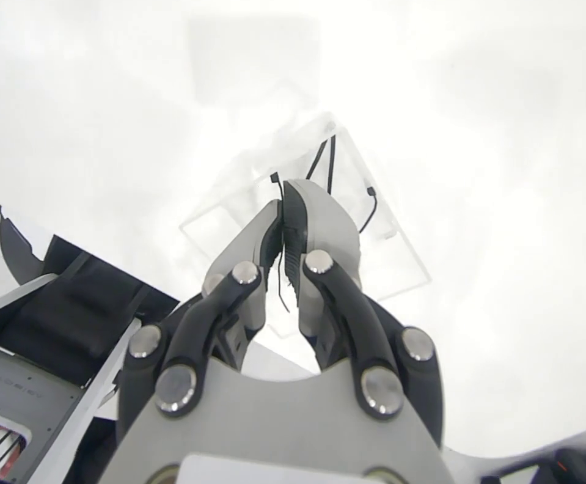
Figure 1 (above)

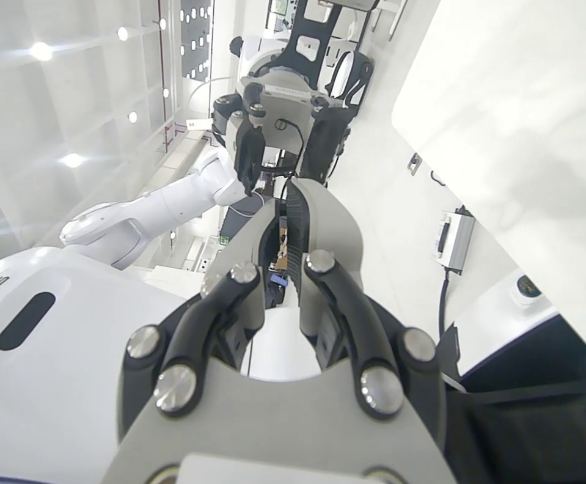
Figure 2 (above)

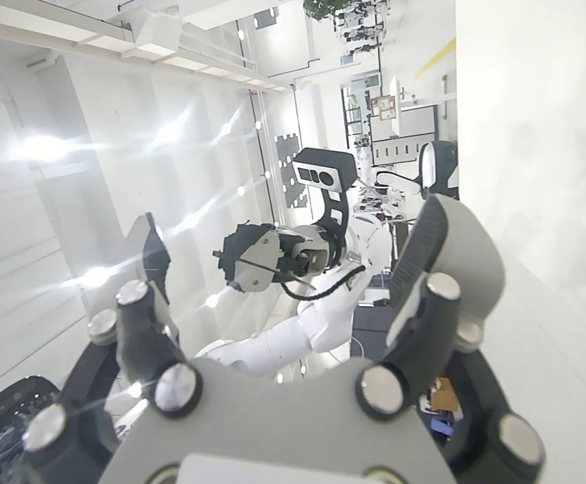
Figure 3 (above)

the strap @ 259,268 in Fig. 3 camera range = 26 centimeters.
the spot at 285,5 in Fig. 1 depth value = 11 centimeters.
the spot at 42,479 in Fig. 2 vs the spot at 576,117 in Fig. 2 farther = The spot at 42,479 in Fig. 2.
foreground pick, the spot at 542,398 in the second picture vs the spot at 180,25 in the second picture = The spot at 542,398 in the second picture.
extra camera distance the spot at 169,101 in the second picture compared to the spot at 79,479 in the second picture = 623 centimeters.
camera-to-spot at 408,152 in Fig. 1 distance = 15 centimeters.
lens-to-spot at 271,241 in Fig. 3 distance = 26 centimeters.
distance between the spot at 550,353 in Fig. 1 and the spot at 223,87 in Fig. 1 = 30 centimeters.
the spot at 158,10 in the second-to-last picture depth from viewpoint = 535 centimeters.
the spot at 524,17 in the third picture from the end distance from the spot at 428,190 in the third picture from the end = 9 centimeters.
